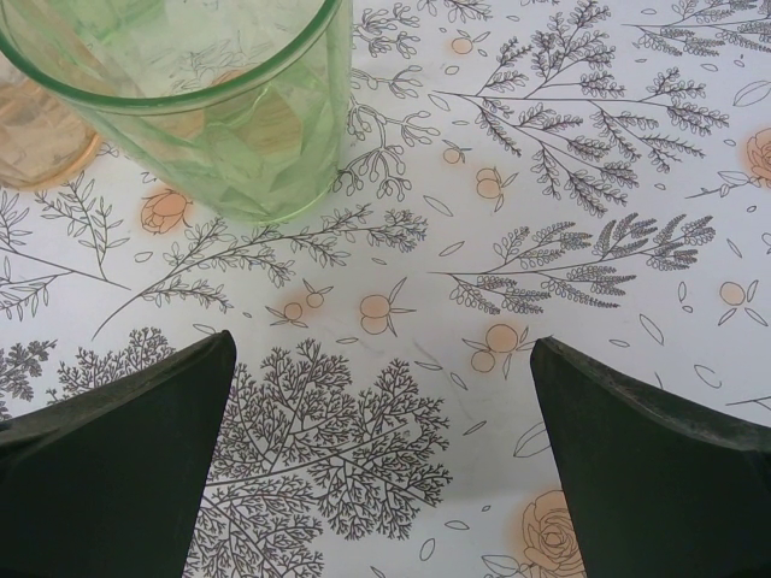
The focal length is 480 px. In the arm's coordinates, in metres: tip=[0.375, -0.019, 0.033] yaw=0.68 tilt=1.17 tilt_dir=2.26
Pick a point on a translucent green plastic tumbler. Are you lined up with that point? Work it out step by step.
Translucent green plastic tumbler: at (205, 108)
Where the gripper would land if lowered vertically: (384, 359)
Gap right in the picture ≈ -0.035 m
Gap up in the picture ≈ 0.039 m
Picture right, in the arm's axes = (cos(yaw), sin(yaw)) = (cos(0.68), sin(0.68)) = (0.778, 0.629)
Picture up, in the arm's axes = (-sin(yaw), cos(yaw)) = (-0.629, 0.778)
Move = gap right × picture right + gap up × picture up = -0.035 × (0.778, 0.629) + 0.039 × (-0.629, 0.778) = (-0.052, 0.008) m
New position = tip + move = (0.375, -0.019) + (-0.052, 0.008) = (0.323, -0.011) m
Distance to move = √((-0.052)² + 0.008²) = 0.053 m
Lined up (within 0.02 m)? 0.053 ≥ 0.02, so no
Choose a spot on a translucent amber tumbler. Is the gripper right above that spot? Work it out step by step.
Translucent amber tumbler: at (30, 134)
Where the gripper would land if lowered vertically: (384, 359)
Gap right in the picture ≈ -0.146 m
Gap up in the picture ≈ 0.090 m
Picture right, in the arm's axes = (cos(yaw), sin(yaw)) = (cos(0.68), sin(0.68)) = (0.778, 0.629)
Picture up, in the arm's axes = (-sin(yaw), cos(yaw)) = (-0.629, 0.778)
Move = gap right × picture right + gap up × picture up = -0.146 × (0.778, 0.629) + 0.090 × (-0.629, 0.778) = (-0.170, -0.022) m
New position = tip + move = (0.375, -0.019) + (-0.170, -0.022) = (0.205, -0.041) m
Distance to move = √((-0.170)² + (-0.022)²) = 0.171 m
Lined up (within 0.02 m)? 0.171 ≥ 0.02, so no
